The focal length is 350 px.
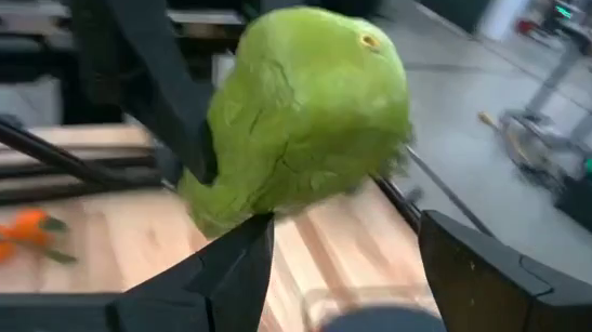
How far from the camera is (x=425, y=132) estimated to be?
9.562ft

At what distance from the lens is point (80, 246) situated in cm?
50.3

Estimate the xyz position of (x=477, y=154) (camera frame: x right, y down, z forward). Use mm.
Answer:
(1530, -100, 2839)

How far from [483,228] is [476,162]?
780 millimetres

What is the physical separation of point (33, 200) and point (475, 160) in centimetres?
286.5

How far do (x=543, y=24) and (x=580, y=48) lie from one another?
124.2 centimetres

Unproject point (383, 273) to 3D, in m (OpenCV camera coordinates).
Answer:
(0.151, 0.184, 0.589)

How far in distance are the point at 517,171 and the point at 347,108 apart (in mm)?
3227

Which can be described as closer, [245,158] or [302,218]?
[245,158]

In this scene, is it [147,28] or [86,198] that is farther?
[86,198]

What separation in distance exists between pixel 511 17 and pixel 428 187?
338.7cm

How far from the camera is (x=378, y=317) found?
517mm

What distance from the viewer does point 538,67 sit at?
156.26 inches

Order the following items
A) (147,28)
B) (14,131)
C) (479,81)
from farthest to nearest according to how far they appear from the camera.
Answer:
(479,81), (14,131), (147,28)

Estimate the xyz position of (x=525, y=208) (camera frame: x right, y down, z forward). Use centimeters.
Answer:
(162.8, 30.0, 236.8)

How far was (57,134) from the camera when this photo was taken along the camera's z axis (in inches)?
26.05

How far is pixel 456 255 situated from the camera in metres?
0.08

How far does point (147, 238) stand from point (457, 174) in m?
2.42

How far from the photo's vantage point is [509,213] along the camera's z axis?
2279 mm

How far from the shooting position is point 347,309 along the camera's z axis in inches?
20.41

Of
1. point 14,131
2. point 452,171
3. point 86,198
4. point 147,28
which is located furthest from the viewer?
point 452,171

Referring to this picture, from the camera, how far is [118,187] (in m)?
0.58

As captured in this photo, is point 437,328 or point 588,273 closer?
point 437,328
